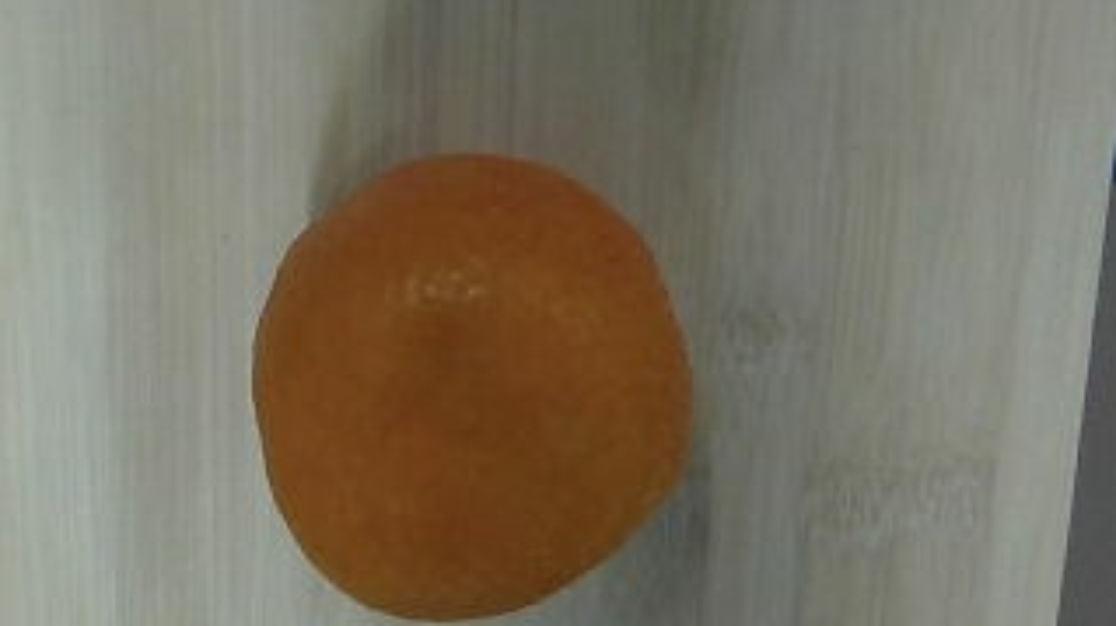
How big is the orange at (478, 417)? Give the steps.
Physical span ≈ 6.8 cm
Endpoints: (396, 171), (539, 598)
Apparent span = √((539 − 396)² + (598 − 171)²) = 450 px
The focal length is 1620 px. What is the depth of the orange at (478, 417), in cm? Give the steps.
Distance from the camera = focal length × physical span ÷ apparent span = 1620 × 6.8 ÷ 450 = 24.5 cm
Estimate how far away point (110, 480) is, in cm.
29.6
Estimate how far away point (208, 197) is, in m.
0.28
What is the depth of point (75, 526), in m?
0.30
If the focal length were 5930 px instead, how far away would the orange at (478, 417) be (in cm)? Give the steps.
Distance from the camera = focal length × physical span ÷ apparent span = 5930 × 6.8 ÷ 450 = 89.6 cm
